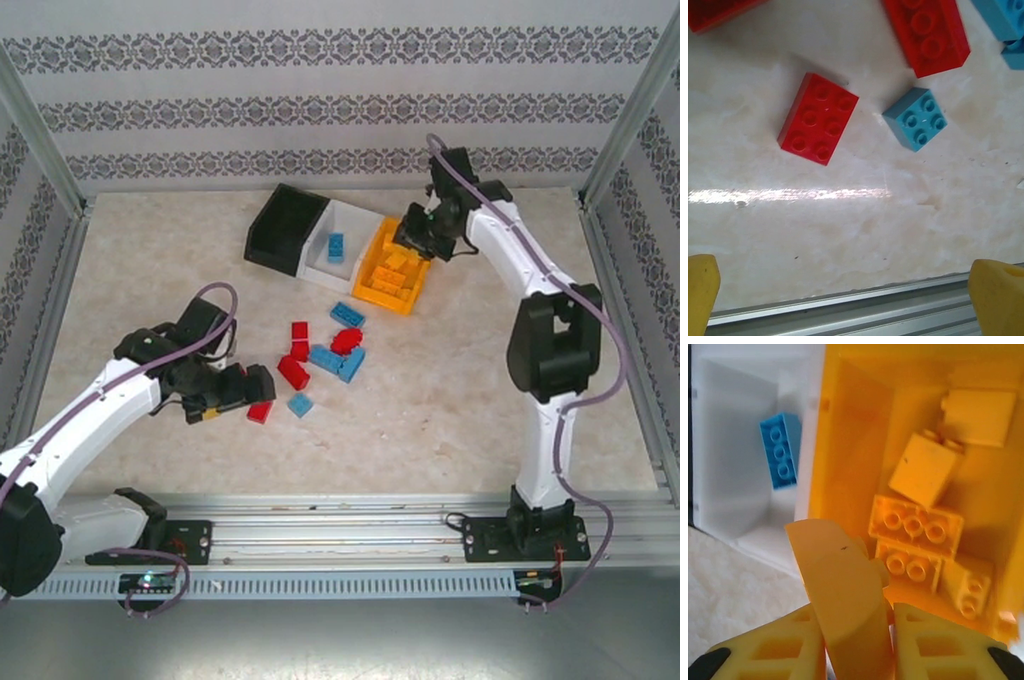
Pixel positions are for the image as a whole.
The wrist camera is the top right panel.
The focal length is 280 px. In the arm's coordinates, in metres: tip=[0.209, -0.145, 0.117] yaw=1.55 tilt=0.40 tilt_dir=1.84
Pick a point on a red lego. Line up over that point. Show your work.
Red lego: pixel (817, 118)
Where the gripper would land: (785, 171)
Offset right in the picture ≈ 0.016 m
Offset up in the picture ≈ 0.039 m
Picture right, in the arm's axes = (cos(yaw), sin(yaw)) = (cos(1.55), sin(1.55)) = (0.021, 1.000)
Picture up, in the arm's axes = (-sin(yaw), cos(yaw)) = (-1.000, 0.021)
Move = offset right × picture right + offset up × picture up = 0.016 × (0.021, 1.000) + 0.039 × (-1.000, 0.021) = (-0.039, 0.017) m
New position = tip + move = (0.209, -0.145) + (-0.039, 0.017) = (0.170, -0.128) m
Distance to move = √((-0.039)² + 0.017²) = 0.043 m
Already lined up (within 0.02 m)? 0.043 ≥ 0.02, so no
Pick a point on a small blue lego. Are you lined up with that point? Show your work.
Small blue lego: pixel (915, 119)
Where the gripper would land: (785, 171)
Offset right in the picture ≈ 0.083 m
Offset up in the picture ≈ 0.035 m
Picture right, in the arm's axes = (cos(yaw), sin(yaw)) = (cos(1.55), sin(1.55)) = (0.021, 1.000)
Picture up, in the arm's axes = (-sin(yaw), cos(yaw)) = (-1.000, 0.021)
Move = offset right × picture right + offset up × picture up = 0.083 × (0.021, 1.000) + 0.035 × (-1.000, 0.021) = (-0.033, 0.084) m
New position = tip + move = (0.209, -0.145) + (-0.033, 0.084) = (0.176, -0.061) m
Distance to move = √((-0.033)² + 0.084²) = 0.090 m
Lined up (within 0.02 m)? 0.090 ≥ 0.02, so no
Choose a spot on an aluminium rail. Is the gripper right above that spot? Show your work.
Aluminium rail: pixel (868, 305)
Where the gripper would land: (785, 171)
Offset right in the picture ≈ 0.071 m
Offset up in the picture ≈ -0.150 m
Picture right, in the arm's axes = (cos(yaw), sin(yaw)) = (cos(1.55), sin(1.55)) = (0.021, 1.000)
Picture up, in the arm's axes = (-sin(yaw), cos(yaw)) = (-1.000, 0.021)
Move = offset right × picture right + offset up × picture up = 0.071 × (0.021, 1.000) + (-0.150) × (-1.000, 0.021) = (0.151, 0.068) m
New position = tip + move = (0.209, -0.145) + (0.151, 0.068) = (0.360, -0.077) m
Distance to move = √(0.151² + 0.068²) = 0.166 m
Lined up (within 0.02 m)? 0.166 ≥ 0.02, so no
